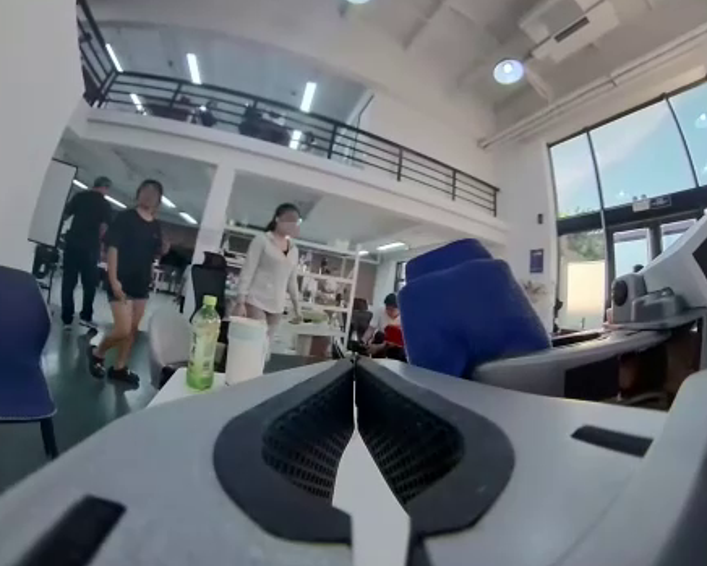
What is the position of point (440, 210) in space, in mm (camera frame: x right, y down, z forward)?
(1477, -1199, 3886)

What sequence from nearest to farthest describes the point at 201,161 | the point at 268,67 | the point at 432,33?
the point at 201,161, the point at 432,33, the point at 268,67

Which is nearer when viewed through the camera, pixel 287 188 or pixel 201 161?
pixel 201 161

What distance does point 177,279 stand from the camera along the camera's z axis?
5862 millimetres

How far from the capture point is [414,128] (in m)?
4.139

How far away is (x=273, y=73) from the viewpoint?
411.9 cm

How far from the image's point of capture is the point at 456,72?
3851 millimetres

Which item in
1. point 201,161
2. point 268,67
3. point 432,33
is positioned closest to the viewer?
point 201,161

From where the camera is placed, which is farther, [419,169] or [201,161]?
[419,169]

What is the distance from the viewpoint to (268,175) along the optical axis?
2877mm

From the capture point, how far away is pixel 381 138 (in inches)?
141.49

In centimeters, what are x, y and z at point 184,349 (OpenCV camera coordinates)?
(-83.1, 35.8, 108.3)

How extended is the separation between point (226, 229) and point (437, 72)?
526.3 centimetres

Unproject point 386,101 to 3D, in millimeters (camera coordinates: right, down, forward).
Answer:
(676, -3485, 3919)

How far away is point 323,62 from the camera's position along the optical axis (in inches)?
123.62

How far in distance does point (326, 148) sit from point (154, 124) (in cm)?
247.5

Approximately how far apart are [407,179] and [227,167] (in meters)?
2.915

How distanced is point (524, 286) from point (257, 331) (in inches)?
179.37

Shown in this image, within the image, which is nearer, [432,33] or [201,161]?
[201,161]

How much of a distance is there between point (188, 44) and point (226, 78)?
1.215 metres

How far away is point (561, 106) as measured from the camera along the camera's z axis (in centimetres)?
283.8

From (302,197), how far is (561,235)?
15.364 feet

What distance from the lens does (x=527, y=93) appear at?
12.073 ft
